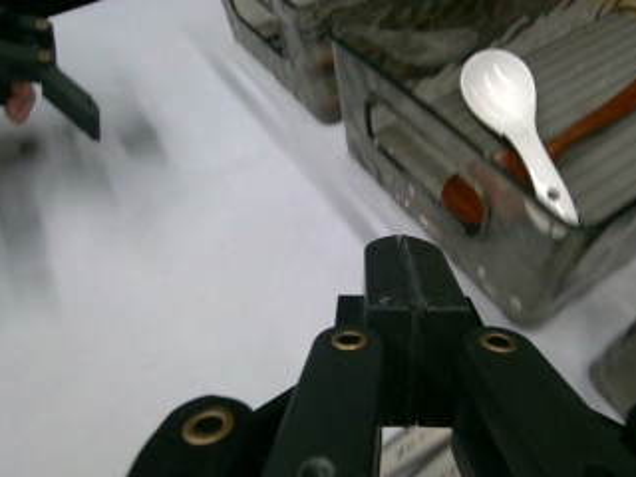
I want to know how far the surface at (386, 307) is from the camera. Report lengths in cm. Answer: 7.5 centimeters.
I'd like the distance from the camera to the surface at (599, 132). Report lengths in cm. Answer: 23.8 centimeters.
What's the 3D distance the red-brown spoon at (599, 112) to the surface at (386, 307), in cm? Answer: 23.6 centimeters.
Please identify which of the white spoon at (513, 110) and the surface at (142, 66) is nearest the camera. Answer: The white spoon at (513, 110).
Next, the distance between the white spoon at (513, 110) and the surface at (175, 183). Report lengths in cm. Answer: 20.7 centimeters.
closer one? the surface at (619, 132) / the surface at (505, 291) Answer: The surface at (505, 291).
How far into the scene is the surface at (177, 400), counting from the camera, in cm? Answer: 19.3 centimeters.
